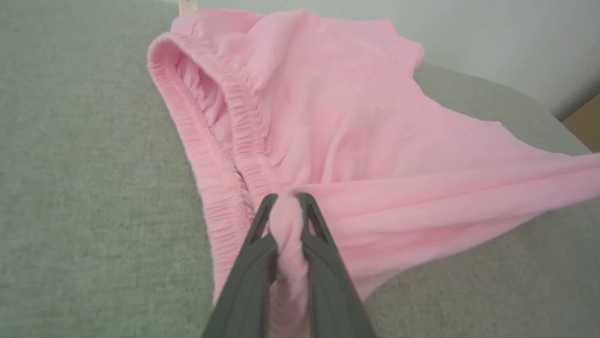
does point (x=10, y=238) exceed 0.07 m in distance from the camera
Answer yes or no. Yes
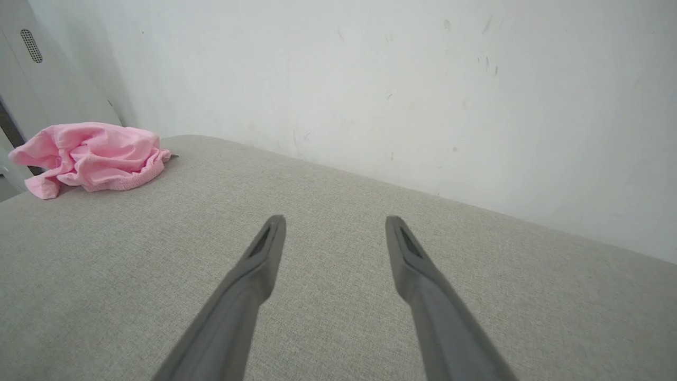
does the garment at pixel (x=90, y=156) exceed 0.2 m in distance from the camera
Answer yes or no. Yes
